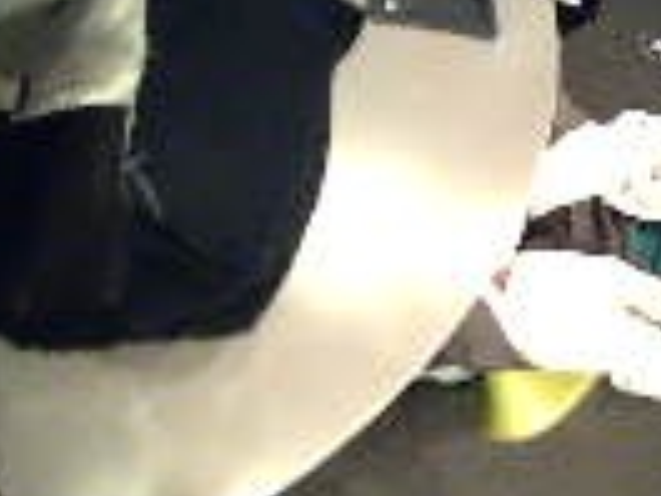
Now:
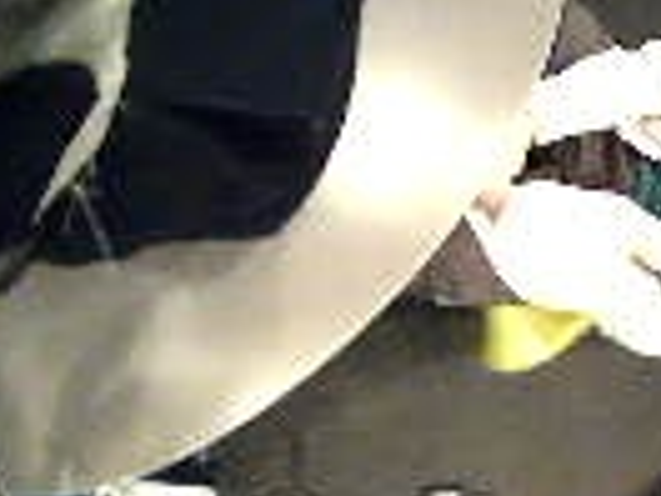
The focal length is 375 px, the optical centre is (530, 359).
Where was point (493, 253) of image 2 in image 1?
[502, 318]
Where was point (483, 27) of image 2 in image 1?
[493, 110]
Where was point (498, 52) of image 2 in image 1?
[502, 131]
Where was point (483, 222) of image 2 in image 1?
[491, 291]
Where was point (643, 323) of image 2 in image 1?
[650, 370]
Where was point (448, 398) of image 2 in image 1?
[450, 479]
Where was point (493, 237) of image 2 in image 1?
[501, 304]
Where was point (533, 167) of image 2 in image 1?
[531, 238]
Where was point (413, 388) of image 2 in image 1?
[415, 470]
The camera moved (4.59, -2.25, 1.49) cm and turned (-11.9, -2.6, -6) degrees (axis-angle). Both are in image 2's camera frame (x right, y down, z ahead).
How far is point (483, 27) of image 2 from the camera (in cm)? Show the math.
Match in image 1: (493, 110)
Lens distortion: too large to triangulate
Depth ≈ 24.6 cm
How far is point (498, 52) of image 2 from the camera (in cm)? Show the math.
Match in image 1: (502, 131)
Lens distortion: too large to triangulate
Depth ≈ 26.3 cm
